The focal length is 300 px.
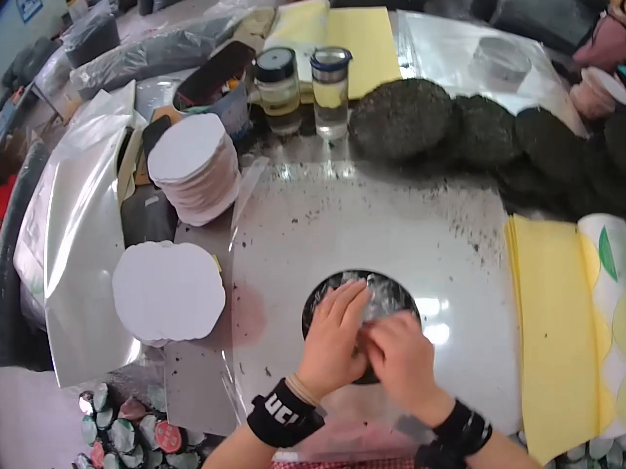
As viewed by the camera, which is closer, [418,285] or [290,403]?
[290,403]

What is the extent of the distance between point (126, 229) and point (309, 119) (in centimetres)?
46.7

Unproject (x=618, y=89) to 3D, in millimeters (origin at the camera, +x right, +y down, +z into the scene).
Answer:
(868, -483, 459)

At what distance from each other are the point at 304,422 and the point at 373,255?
0.958ft

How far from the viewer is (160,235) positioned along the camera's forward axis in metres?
0.57

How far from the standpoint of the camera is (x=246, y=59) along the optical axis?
54.2 cm

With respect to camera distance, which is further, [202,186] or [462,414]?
[202,186]

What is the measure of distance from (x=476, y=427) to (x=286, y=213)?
1.517 feet

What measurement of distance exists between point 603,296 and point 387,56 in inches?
30.45

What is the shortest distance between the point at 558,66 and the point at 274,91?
3.229 ft

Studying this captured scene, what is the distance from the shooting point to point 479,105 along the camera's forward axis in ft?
1.75

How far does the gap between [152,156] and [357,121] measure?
15.64 inches

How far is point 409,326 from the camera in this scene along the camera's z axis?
346mm

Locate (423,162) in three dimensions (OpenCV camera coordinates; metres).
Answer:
(0.189, -0.130, 0.491)

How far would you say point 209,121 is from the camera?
47.8 cm

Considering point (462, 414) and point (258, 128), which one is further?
point (258, 128)

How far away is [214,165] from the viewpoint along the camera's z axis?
473mm

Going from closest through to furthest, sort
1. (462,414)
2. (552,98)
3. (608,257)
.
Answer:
(462,414) < (608,257) < (552,98)

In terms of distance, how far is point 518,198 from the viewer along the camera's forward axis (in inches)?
19.54

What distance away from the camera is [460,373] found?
413 mm

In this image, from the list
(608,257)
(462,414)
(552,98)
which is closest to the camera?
(462,414)

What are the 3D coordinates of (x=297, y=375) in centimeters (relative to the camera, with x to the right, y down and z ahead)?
(-2.8, 17.9, 35.5)

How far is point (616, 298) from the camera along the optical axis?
1.144 ft
